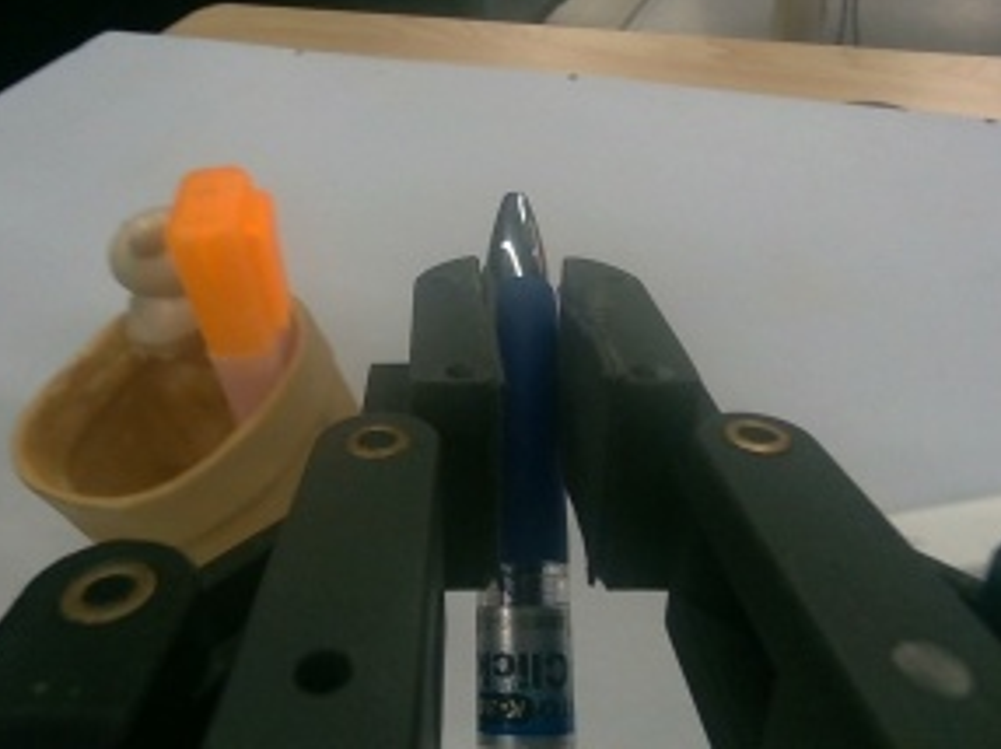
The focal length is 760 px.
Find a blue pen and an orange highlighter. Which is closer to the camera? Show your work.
Blue pen: pixel (523, 600), depth ≈ 8.4 cm
Orange highlighter: pixel (218, 229), depth ≈ 15.2 cm
Depths: 8.4 < 15.2
Answer: blue pen
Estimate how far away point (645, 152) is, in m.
0.362
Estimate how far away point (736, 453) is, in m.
0.067
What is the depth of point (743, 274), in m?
0.292
